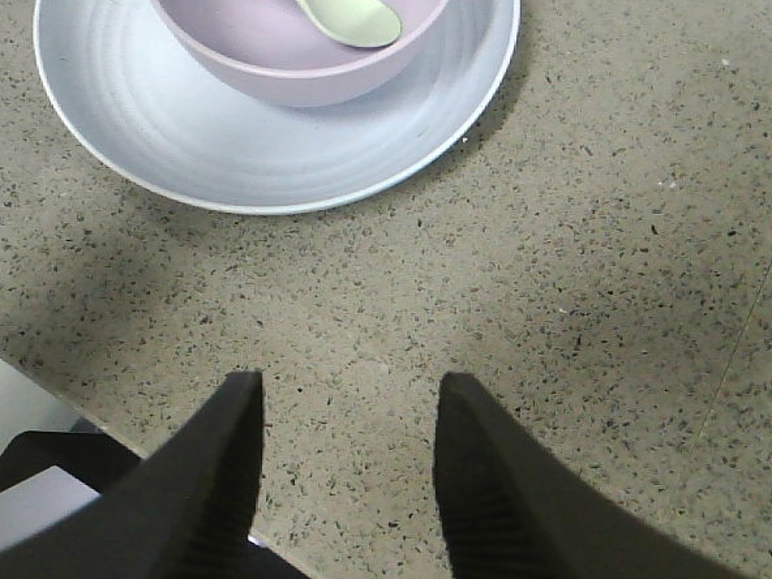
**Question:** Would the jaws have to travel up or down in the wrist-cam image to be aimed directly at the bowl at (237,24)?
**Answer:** Up

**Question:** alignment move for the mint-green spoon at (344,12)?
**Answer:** Left by 0.3 centimetres and up by 7.1 centimetres

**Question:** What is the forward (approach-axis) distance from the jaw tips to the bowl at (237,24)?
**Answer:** 23.7 centimetres

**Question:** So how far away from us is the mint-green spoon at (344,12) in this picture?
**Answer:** 31.9 centimetres

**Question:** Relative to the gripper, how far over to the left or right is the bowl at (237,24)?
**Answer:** Left by 5.5 centimetres

